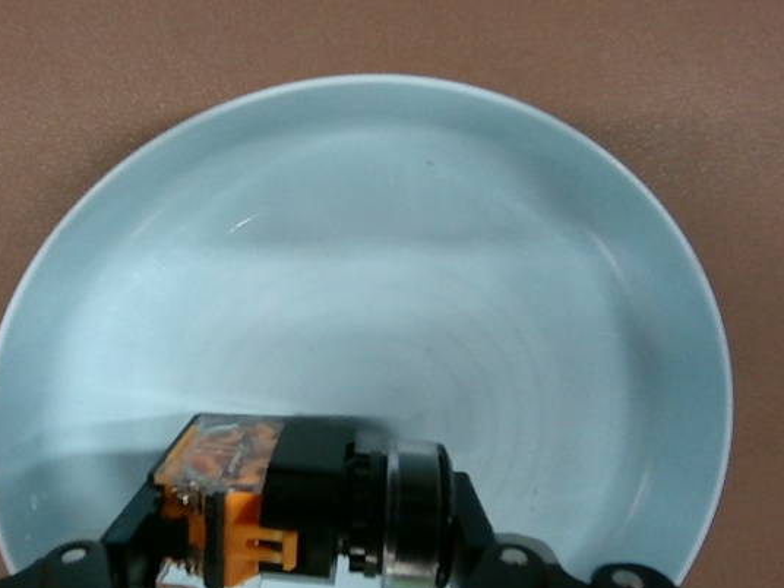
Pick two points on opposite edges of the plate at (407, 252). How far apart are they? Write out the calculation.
Actual size ≈ 17.3 cm
Edges: (5, 318), (722, 331)
Apparent size = sqrt((722 - 5)^2 + (331 - 318)^2) = 717 px
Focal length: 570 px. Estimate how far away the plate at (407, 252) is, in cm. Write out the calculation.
Depth = focal length * actual size / apparent size = 570 * 17.3 / 717 = 13.8 cm
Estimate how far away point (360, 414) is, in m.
0.156
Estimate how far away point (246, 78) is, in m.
0.139
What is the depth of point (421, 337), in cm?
15.2
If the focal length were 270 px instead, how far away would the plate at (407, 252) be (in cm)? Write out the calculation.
Depth = focal length * actual size / apparent size = 270 * 17.3 / 717 = 6.5 cm
